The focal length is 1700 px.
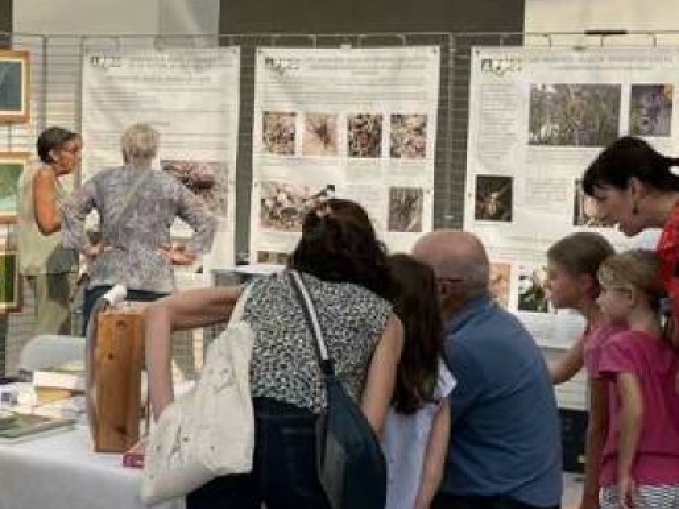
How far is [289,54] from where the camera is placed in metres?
7.41

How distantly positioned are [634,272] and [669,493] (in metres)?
0.51

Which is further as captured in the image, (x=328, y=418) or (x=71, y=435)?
(x=71, y=435)

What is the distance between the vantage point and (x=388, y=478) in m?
3.65

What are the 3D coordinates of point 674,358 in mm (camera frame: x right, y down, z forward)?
(765, 238, 3968)

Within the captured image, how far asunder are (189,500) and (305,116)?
411 centimetres

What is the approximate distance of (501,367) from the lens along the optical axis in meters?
3.97

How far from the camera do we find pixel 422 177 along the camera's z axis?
7.19 m

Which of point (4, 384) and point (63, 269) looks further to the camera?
point (63, 269)

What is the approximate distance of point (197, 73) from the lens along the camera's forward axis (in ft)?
25.7

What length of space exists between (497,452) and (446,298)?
0.38 m

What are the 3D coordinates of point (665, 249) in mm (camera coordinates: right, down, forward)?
(728, -10, 3884)

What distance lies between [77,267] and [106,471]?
4688 millimetres

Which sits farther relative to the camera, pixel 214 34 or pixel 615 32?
pixel 214 34

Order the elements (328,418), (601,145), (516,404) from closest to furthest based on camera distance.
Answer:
1. (328,418)
2. (516,404)
3. (601,145)

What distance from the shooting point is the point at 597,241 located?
4.26 m

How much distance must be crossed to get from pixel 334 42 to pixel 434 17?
0.92 meters

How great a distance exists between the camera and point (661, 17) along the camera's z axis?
22.8 ft

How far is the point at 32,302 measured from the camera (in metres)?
8.89

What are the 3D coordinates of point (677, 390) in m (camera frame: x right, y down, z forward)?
(0.76, 0.31, 3.90)

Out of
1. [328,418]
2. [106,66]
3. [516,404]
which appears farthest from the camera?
[106,66]

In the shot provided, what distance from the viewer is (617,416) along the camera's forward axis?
3986 millimetres

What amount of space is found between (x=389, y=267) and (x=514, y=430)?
0.64 meters
